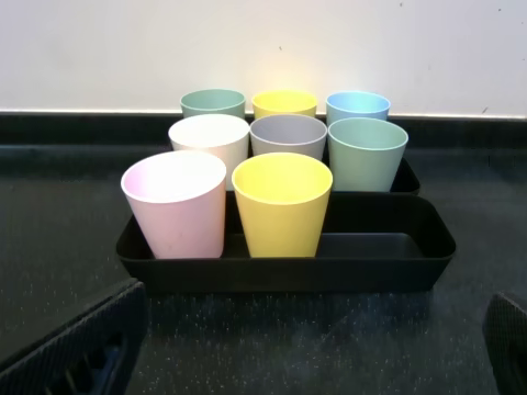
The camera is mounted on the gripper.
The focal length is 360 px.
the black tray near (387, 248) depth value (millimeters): 328
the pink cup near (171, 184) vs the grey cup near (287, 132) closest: pink cup
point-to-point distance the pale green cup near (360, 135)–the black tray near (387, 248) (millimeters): 118
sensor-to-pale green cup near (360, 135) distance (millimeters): 366
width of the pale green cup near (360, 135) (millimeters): 65
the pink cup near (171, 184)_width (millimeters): 66
